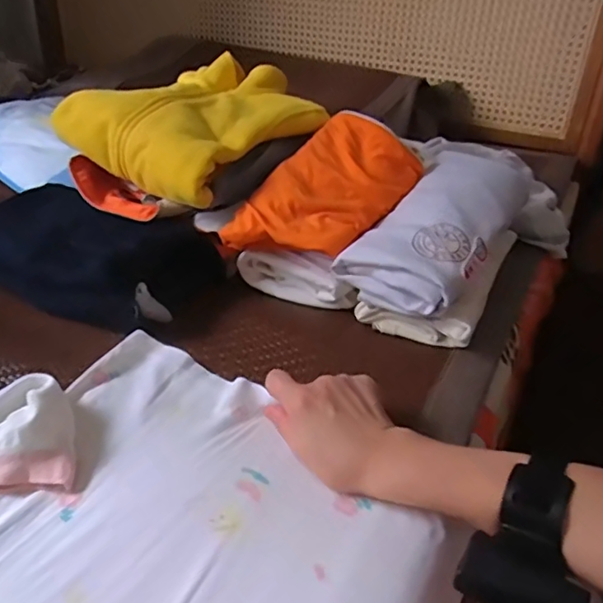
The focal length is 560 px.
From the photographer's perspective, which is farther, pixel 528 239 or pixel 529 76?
pixel 529 76

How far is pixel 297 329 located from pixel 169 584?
28.7cm

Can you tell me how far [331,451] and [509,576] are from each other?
0.467 feet

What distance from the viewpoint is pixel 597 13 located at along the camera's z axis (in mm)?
891

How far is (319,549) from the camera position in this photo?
37.8 centimetres

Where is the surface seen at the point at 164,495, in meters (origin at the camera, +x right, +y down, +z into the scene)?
(-0.101, 0.142, 0.413)

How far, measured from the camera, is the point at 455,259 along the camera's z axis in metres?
0.53

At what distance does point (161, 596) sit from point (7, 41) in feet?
4.52

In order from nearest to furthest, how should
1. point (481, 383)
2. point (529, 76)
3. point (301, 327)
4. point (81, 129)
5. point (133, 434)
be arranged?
point (133, 434)
point (481, 383)
point (301, 327)
point (81, 129)
point (529, 76)

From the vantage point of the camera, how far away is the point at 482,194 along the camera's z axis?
1.985 ft

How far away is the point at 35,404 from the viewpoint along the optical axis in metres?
0.43

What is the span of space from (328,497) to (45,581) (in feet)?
0.63

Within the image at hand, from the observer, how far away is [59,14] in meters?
1.34

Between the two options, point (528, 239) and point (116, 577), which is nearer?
point (116, 577)

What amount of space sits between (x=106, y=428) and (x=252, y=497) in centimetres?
13.8

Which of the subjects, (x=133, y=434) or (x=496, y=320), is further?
(x=496, y=320)

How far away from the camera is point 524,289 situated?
65.8 centimetres

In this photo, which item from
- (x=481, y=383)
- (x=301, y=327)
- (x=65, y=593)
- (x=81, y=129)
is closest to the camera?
(x=65, y=593)

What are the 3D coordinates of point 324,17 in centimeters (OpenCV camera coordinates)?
(4.5, -57.0, 113.1)

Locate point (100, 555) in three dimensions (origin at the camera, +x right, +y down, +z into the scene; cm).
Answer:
(-13.3, 16.9, 37.5)

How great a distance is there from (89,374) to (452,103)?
0.84 metres

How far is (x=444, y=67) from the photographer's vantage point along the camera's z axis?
1.04 meters

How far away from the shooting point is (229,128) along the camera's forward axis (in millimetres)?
657
